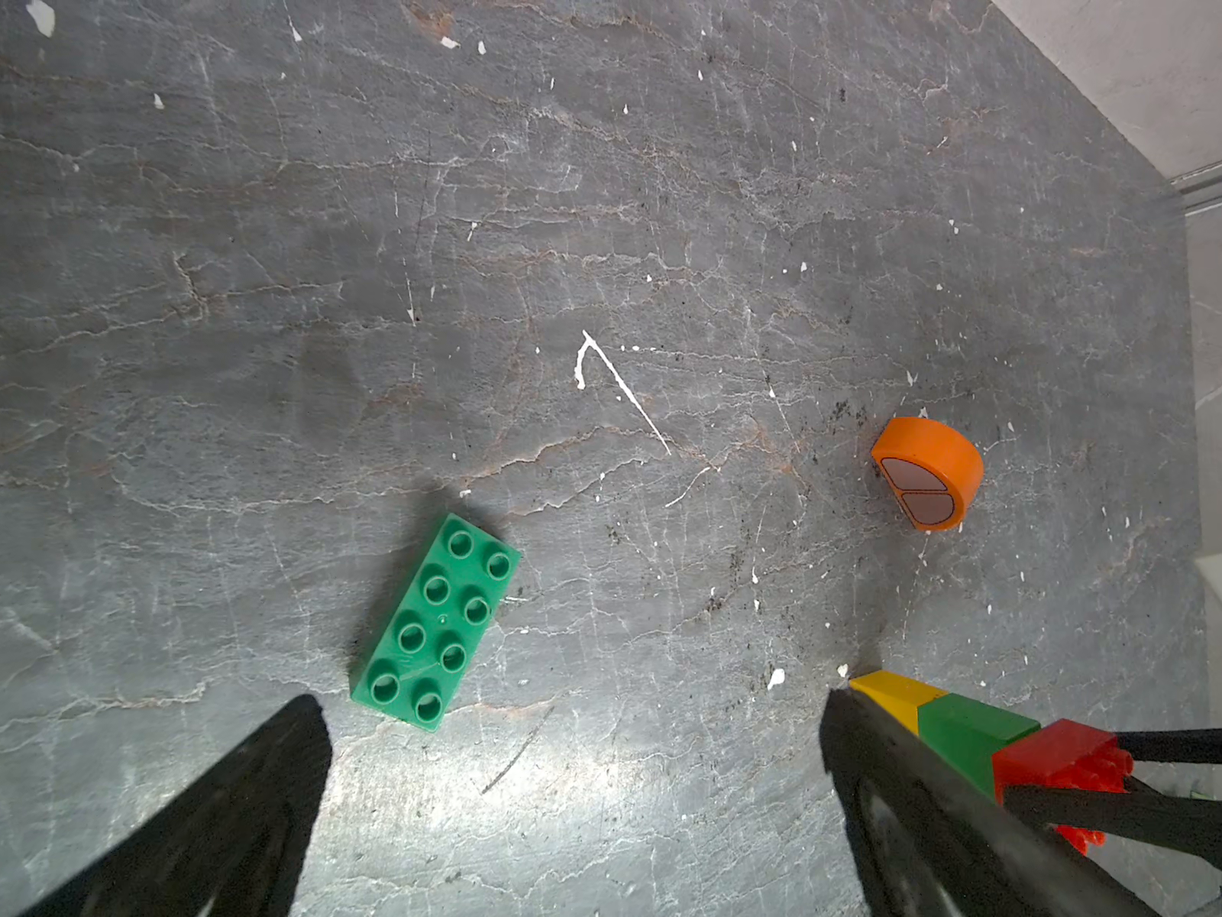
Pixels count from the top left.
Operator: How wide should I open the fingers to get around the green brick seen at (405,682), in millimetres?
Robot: ~31 mm.
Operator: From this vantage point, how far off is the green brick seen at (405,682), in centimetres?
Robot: ~17.2 cm.
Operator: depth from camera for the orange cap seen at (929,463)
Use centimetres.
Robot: ~29.3 cm.
